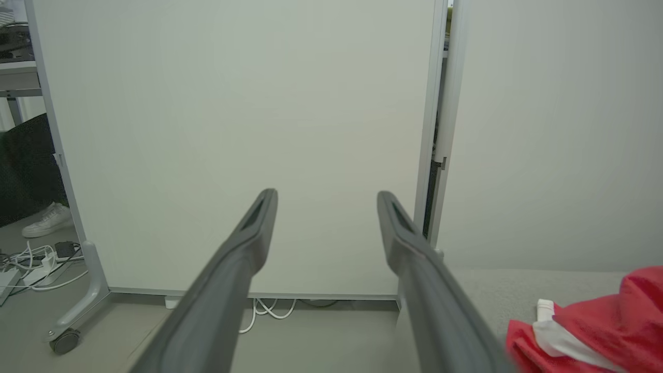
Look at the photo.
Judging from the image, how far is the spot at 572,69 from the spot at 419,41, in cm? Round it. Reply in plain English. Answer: distance from the spot at 572,69 to the spot at 419,41 is roughly 37 cm
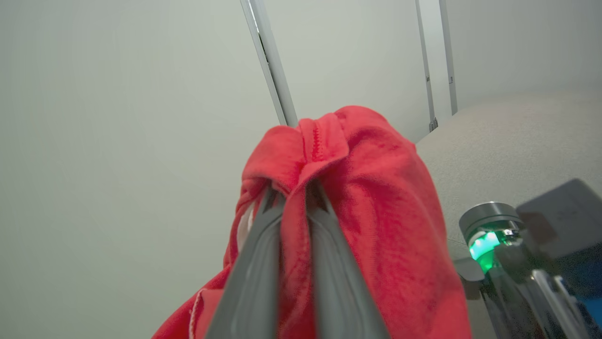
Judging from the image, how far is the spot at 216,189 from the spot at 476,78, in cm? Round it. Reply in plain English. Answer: distance from the spot at 216,189 to the spot at 476,78 is roughly 146 cm
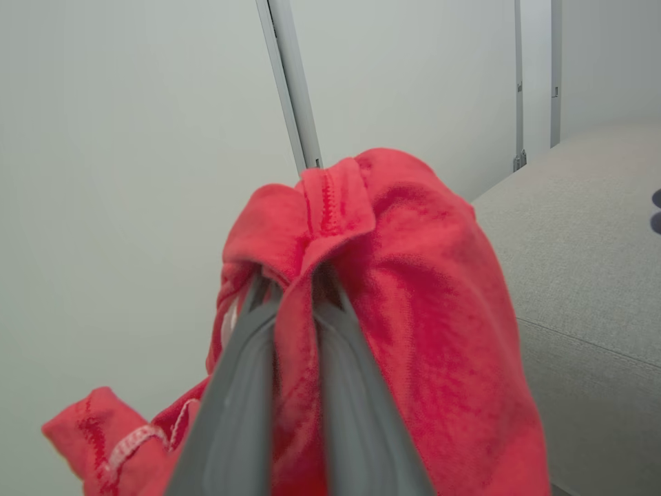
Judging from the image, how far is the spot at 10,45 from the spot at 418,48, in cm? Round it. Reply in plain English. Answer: distance from the spot at 10,45 to the spot at 418,48 is roughly 90 cm
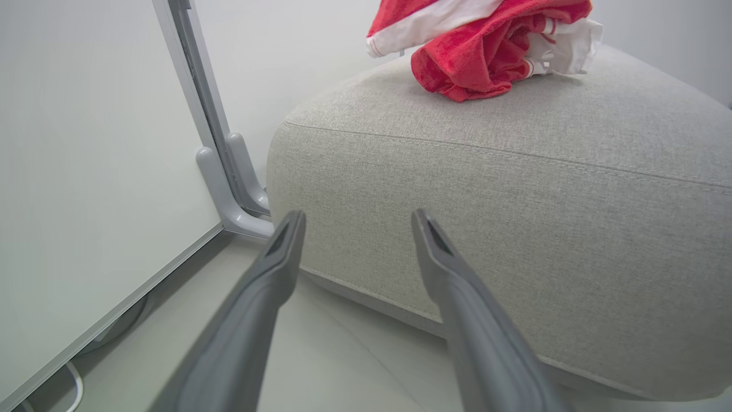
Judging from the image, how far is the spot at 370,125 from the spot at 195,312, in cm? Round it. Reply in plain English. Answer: distance from the spot at 370,125 to the spot at 195,312 is roughly 47 cm
